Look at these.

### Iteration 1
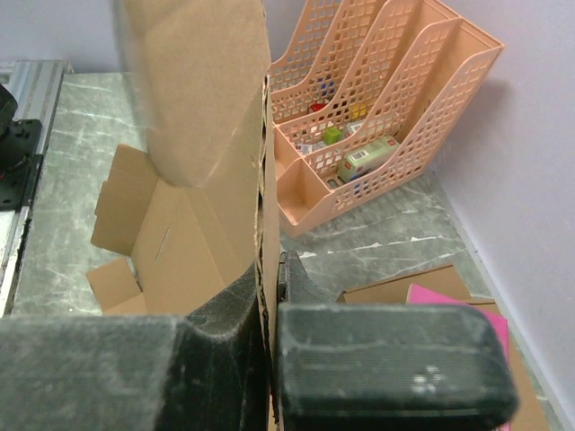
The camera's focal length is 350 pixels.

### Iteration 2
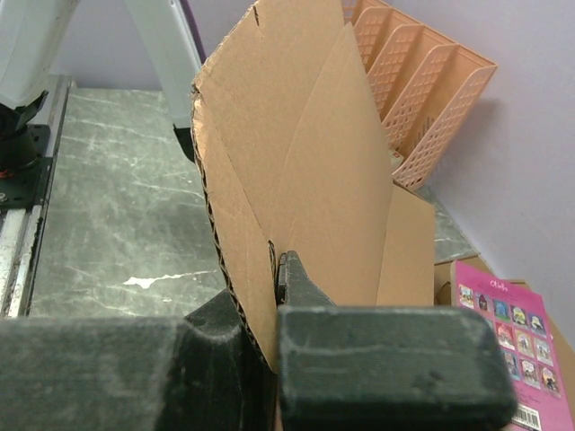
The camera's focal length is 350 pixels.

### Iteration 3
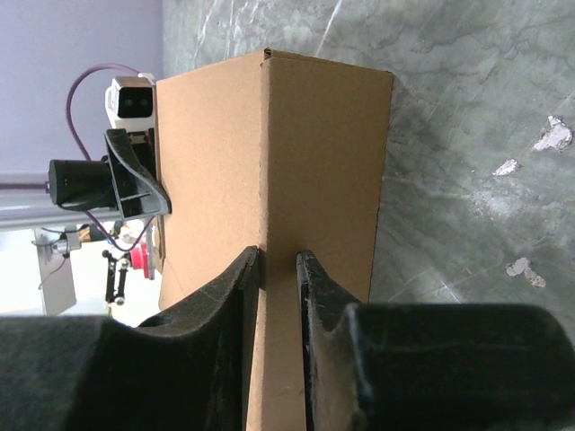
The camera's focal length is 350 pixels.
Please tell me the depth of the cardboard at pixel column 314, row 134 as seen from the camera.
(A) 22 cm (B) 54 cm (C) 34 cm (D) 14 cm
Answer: D
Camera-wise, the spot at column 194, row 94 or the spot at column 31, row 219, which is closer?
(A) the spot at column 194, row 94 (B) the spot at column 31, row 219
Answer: A
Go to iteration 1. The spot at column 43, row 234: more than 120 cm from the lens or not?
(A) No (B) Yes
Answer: A
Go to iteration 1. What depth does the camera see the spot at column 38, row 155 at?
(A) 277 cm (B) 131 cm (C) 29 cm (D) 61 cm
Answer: D
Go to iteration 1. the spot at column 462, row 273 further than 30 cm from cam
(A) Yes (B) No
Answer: A
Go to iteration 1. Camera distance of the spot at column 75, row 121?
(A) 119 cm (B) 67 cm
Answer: B
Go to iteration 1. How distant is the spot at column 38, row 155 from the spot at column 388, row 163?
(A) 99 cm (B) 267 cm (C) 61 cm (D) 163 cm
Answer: C
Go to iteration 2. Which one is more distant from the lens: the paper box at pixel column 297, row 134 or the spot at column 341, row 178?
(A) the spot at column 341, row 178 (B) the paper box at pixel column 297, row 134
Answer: A
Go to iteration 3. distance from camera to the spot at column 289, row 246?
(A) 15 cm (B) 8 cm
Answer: A
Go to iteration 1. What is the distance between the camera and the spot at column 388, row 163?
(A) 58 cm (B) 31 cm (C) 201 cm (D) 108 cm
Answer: A
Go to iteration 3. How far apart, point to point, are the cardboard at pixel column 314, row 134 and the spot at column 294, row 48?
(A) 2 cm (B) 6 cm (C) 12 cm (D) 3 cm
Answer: C
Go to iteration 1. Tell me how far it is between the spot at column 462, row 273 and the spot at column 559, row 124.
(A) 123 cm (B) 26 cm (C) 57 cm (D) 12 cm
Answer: B
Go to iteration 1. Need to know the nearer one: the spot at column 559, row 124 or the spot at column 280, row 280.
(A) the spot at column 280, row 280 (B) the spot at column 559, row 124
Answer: A
